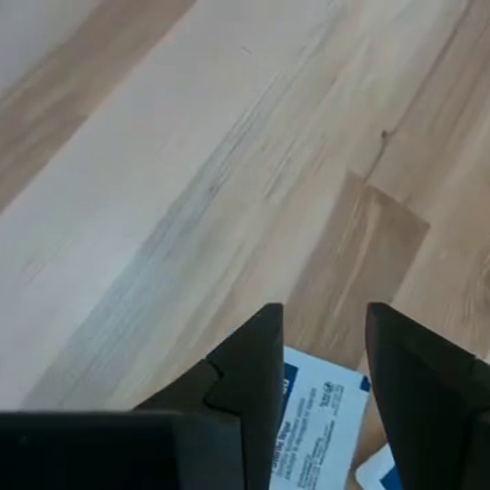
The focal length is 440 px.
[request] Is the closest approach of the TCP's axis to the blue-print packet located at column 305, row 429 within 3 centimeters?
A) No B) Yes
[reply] A)
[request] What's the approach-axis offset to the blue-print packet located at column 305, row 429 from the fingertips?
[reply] 0.024 meters
